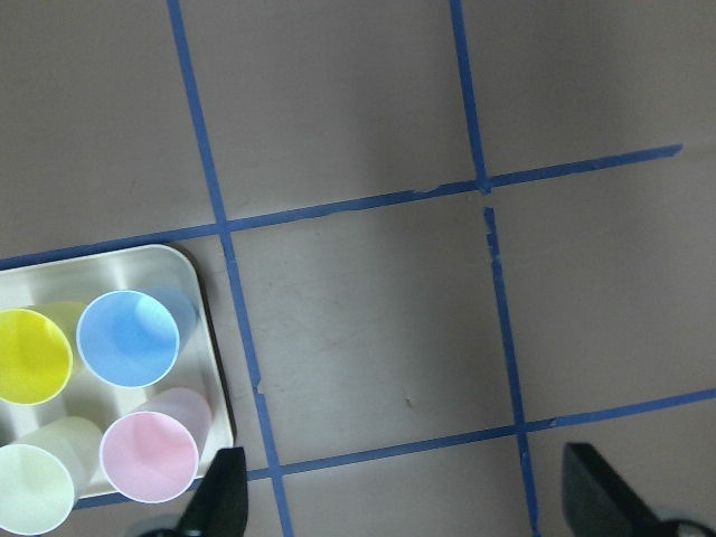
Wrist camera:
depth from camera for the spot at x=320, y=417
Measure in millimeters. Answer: 497 mm.
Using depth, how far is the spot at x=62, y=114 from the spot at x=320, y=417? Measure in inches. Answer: 14.1 in.
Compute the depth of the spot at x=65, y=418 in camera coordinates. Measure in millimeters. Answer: 472 mm.
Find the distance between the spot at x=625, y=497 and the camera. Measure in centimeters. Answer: 11.5 cm.
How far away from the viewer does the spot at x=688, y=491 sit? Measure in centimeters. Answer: 51.8 cm.
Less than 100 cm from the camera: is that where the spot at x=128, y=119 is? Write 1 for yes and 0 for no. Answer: 1
